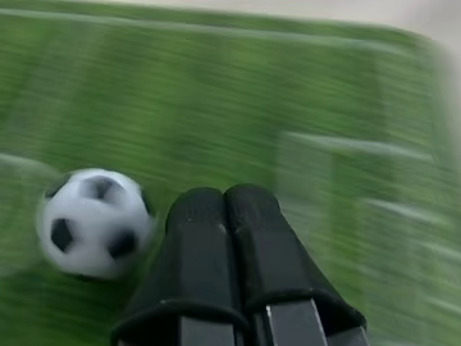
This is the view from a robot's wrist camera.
Teleop here, how wide is the ball at (95, 224) so I can set the jaws, in cm? Use a full sentence.
To fit around the ball at (95, 224), the fingers should spread 2.5 cm.

depth of the ball at (95, 224)
(in cm) Use a full sentence.
The camera's distance to the ball at (95, 224) comes out to 9.9 cm.

